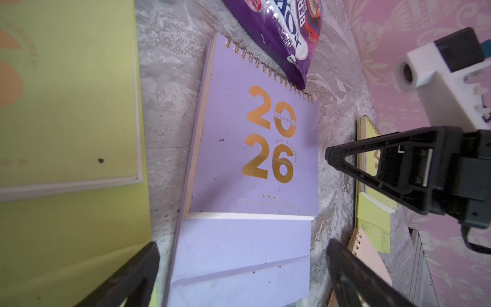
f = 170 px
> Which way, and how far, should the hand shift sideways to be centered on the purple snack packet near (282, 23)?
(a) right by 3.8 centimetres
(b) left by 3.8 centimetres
a
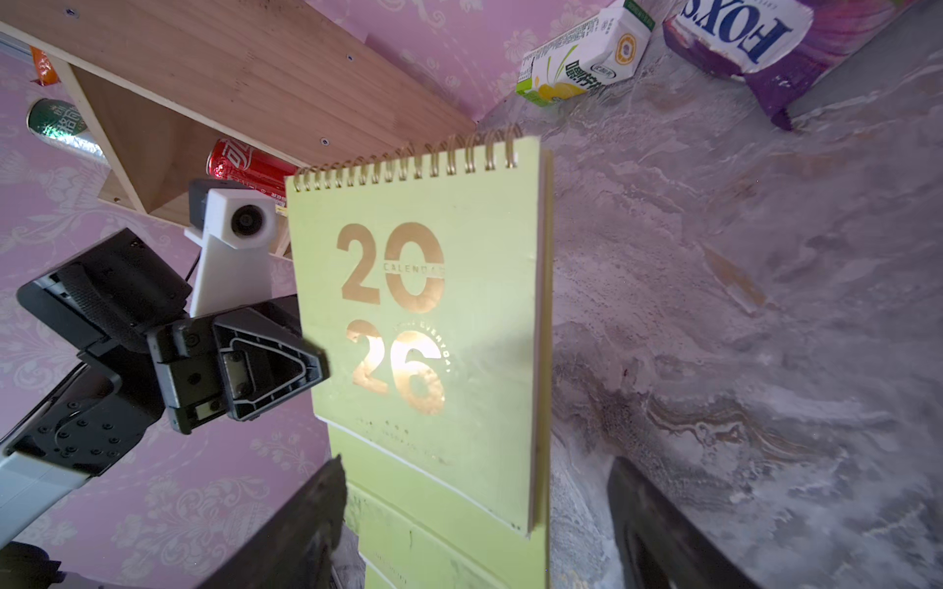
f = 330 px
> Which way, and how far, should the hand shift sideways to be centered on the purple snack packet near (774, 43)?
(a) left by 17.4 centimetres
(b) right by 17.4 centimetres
b
